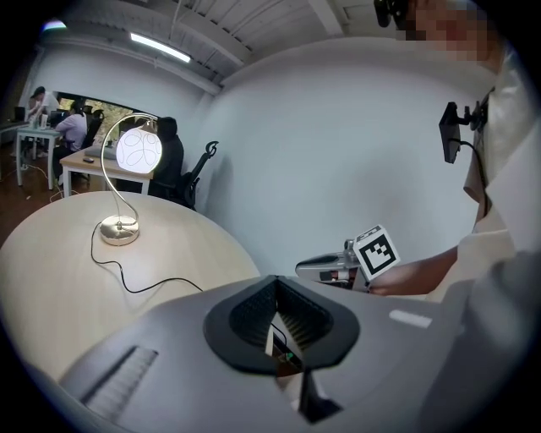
distance camera to point x=336, y=250 ... 0.611 m
distance camera to point x=327, y=114 ... 0.683 m
nearest pick (point x=221, y=126, point x=332, y=121) ... point x=332, y=121
